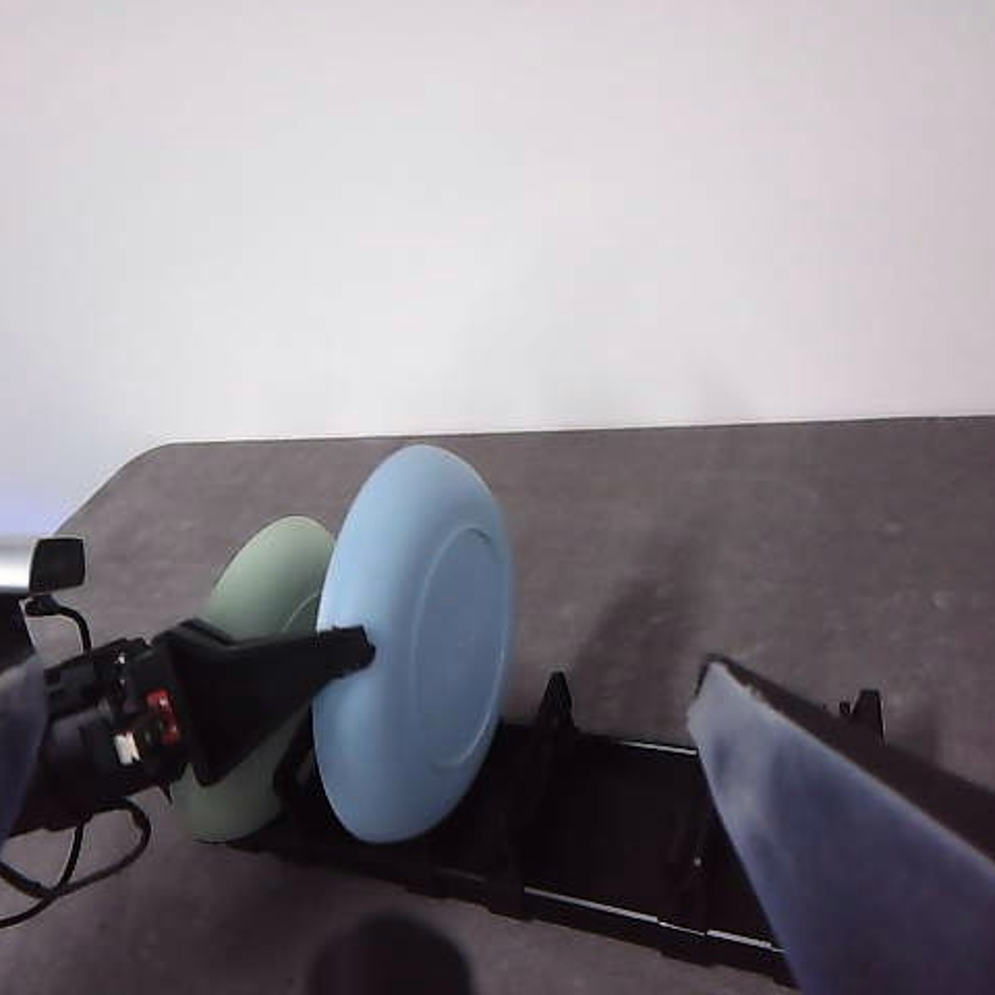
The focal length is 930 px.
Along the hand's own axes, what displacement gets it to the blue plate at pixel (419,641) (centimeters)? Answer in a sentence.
Move 2.1 cm right, 14.5 cm down and 25.8 cm forward.

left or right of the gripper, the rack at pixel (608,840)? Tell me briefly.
Right for the rack at pixel (608,840).

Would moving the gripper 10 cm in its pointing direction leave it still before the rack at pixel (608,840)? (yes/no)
yes

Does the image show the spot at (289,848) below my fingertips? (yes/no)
Yes.

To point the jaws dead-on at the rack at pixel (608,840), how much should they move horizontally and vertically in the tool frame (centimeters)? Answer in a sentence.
In the end effector's frame, pointing the fingers straight at the rack at pixel (608,840) calls for a shift of 13.0 cm right and 29.4 cm down.

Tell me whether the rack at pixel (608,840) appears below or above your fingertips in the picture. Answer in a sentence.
The rack at pixel (608,840) appears below the fingertips in the picture.

